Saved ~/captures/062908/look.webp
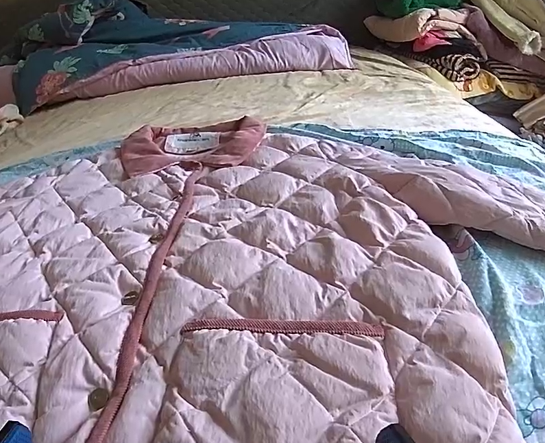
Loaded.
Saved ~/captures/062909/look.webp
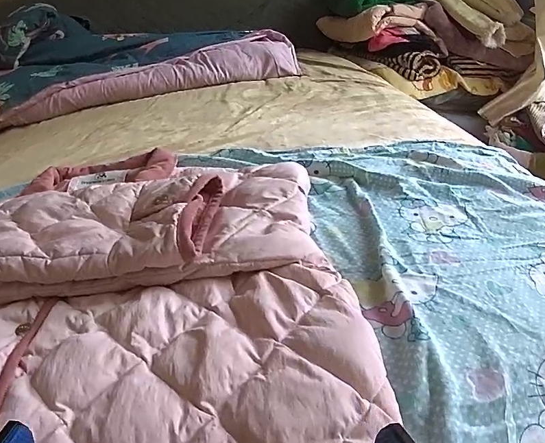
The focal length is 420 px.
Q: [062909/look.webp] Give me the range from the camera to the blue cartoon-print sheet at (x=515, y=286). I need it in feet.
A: 1.2 ft.
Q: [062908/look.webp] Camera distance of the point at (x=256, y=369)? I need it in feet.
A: Roughly 0.8 ft.
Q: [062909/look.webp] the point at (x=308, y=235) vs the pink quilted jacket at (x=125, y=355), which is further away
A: The point at (x=308, y=235).
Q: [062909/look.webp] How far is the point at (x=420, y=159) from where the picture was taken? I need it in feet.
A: Depth: 2.1 ft.
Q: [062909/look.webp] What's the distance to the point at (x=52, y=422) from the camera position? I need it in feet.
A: 0.7 ft from the camera.
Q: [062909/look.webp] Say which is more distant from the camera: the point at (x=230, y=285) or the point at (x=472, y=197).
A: It would be the point at (x=472, y=197).
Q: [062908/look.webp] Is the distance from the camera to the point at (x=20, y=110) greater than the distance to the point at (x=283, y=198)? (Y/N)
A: Y
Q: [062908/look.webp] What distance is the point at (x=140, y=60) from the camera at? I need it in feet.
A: Around 4.4 ft.
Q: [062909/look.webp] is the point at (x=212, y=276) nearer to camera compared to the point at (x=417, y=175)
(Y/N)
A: Y
